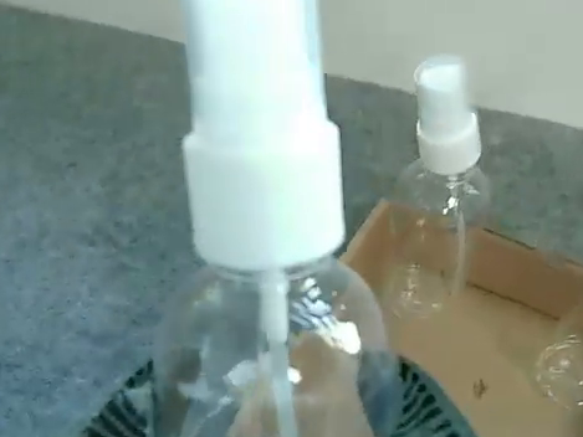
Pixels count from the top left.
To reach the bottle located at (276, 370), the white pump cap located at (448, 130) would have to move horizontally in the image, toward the left.
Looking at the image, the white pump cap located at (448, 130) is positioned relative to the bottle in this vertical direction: up.
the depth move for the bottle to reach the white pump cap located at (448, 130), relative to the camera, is farther
